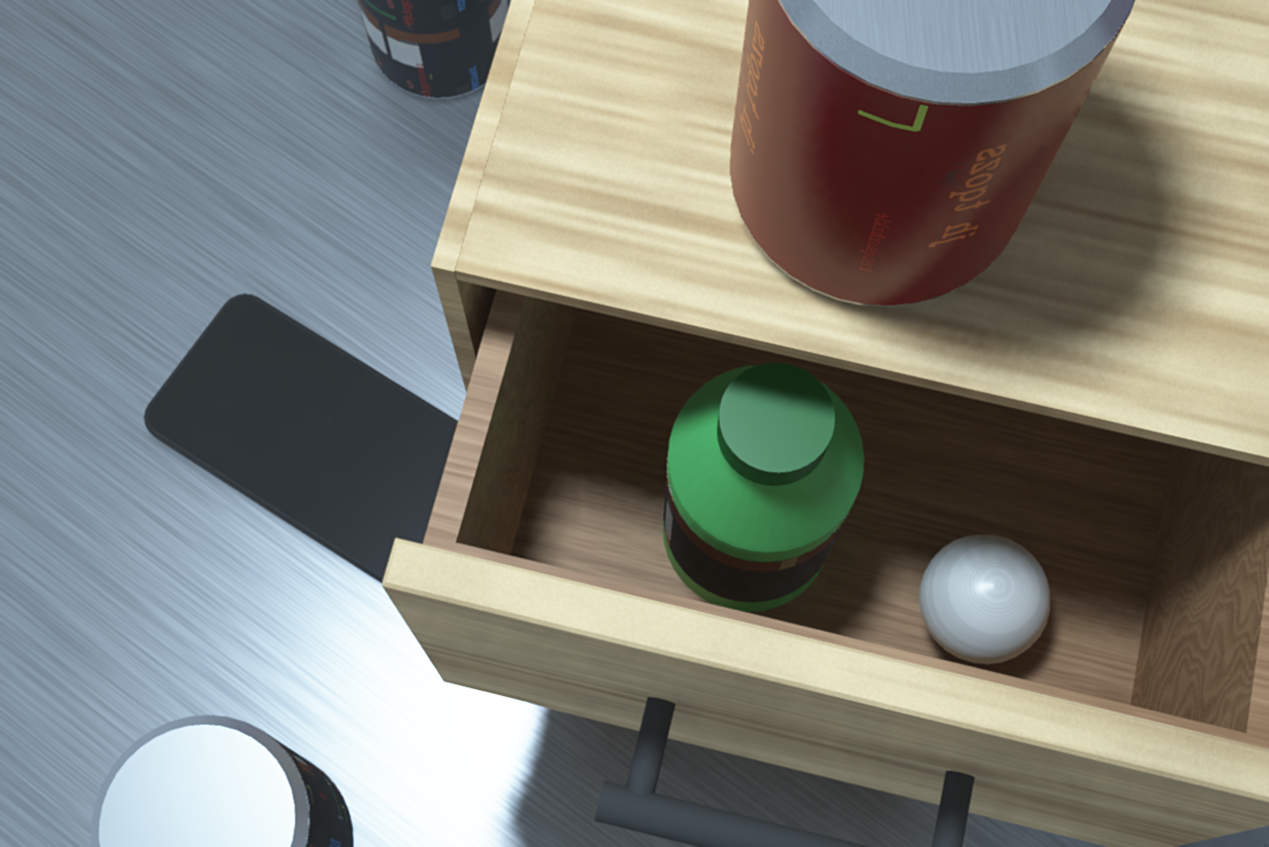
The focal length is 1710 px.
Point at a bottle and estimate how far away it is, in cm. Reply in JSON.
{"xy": [758, 485], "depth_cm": 45.4}
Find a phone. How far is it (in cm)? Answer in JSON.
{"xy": [305, 431], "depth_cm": 72.8}
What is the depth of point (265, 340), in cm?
74.1
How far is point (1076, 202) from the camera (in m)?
0.426
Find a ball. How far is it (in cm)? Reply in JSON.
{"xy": [984, 598], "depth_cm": 51.0}
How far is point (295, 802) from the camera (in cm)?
58.2
